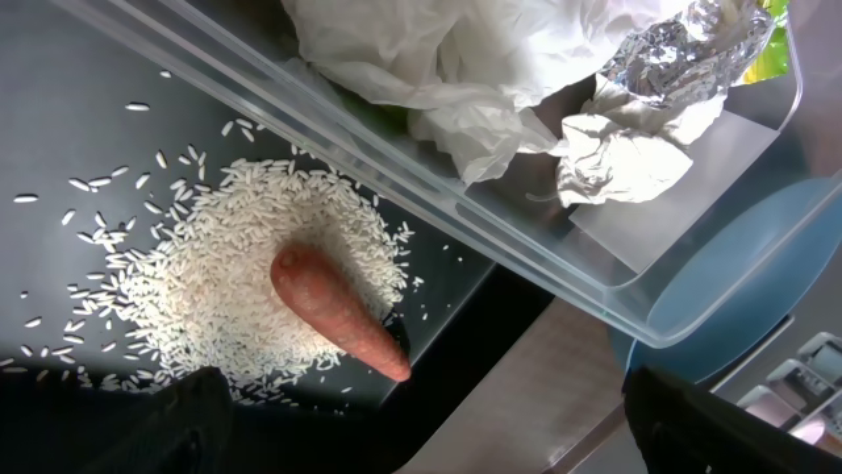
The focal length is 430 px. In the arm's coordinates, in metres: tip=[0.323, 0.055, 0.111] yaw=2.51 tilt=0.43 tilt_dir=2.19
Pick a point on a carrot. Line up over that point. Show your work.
Carrot: pixel (313, 290)
Spot straight below the gripper: (314, 174)
Error right in the picture ≈ -0.011 m
Error up in the picture ≈ -0.039 m
Picture right, in the arm's axes = (cos(yaw), sin(yaw)) = (cos(2.51), sin(2.51)) = (-0.807, 0.590)
Picture up, in the arm's axes = (-sin(yaw), cos(yaw)) = (-0.590, -0.807)
Move = error right · picture right + error up · picture up = -0.011 · (-0.807, 0.590) + (-0.039) · (-0.590, -0.807) = (0.032, 0.025) m
Goal = tip + move = (0.323, 0.055) + (0.032, 0.025) = (0.355, 0.080) m
Length of the move = √(0.032² + 0.025²) = 0.041 m
Lined up already (within 0.02 m)? 0.041 ≥ 0.02, so no
